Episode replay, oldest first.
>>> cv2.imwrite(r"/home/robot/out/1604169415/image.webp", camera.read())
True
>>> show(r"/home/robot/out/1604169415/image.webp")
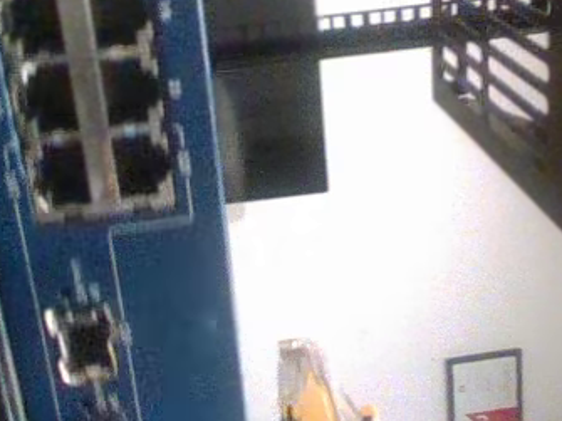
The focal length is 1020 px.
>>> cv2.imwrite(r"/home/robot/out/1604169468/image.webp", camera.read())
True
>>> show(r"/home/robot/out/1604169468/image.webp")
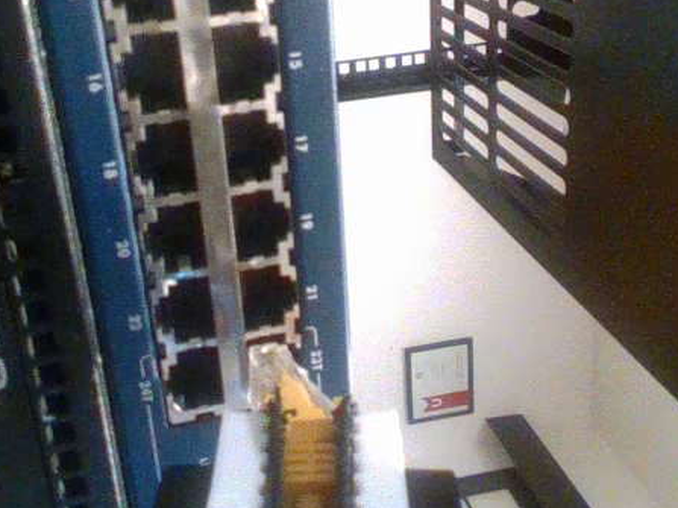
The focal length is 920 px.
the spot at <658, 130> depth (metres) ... 0.3
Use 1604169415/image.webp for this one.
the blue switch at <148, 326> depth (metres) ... 0.2
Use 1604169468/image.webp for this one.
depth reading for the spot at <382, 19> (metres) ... 2.6
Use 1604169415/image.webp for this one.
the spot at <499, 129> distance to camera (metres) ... 0.5
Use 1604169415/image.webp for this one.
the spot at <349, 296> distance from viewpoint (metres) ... 3.6
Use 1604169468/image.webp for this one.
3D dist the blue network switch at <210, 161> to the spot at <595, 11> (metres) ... 0.3
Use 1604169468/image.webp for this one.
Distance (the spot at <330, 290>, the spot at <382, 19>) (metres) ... 2.5
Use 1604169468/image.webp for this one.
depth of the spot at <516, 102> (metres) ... 0.5
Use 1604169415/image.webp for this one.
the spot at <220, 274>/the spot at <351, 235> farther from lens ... spot at <351, 235>
